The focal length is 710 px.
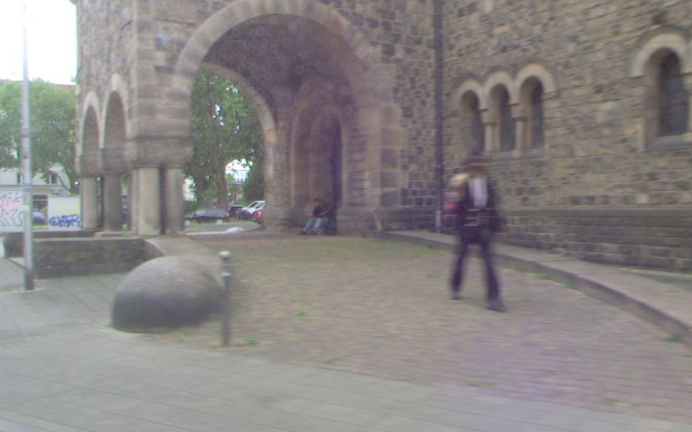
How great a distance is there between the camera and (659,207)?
11.8 m

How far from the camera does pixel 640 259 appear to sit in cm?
1200

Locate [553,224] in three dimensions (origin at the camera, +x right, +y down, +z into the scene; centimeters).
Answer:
(415, 16, 1395)

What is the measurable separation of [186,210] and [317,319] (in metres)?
6.96

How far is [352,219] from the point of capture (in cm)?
1762

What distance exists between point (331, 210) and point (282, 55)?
416 centimetres

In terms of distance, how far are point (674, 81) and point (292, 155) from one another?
1167 cm

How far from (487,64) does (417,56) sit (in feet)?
6.31

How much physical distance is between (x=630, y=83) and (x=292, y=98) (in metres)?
10.6

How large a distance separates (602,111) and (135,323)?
9.03 meters

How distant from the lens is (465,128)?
55.0 ft

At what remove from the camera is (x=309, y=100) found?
20.0 meters

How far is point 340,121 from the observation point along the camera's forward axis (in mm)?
20219

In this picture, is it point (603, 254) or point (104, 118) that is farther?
point (104, 118)

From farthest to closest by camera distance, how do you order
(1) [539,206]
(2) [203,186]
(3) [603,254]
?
(2) [203,186]
(1) [539,206]
(3) [603,254]

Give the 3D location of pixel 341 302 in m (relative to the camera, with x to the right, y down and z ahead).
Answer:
(-0.04, 1.06, 9.12)

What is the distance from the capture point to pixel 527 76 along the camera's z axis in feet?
48.0

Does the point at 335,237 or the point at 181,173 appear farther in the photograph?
the point at 335,237

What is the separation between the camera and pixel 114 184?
1699 cm

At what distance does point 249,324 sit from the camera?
26.9ft

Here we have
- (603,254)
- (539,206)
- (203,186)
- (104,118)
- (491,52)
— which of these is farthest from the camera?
(203,186)

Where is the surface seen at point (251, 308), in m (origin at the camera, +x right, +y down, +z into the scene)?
(-1.15, 1.11, 9.02)
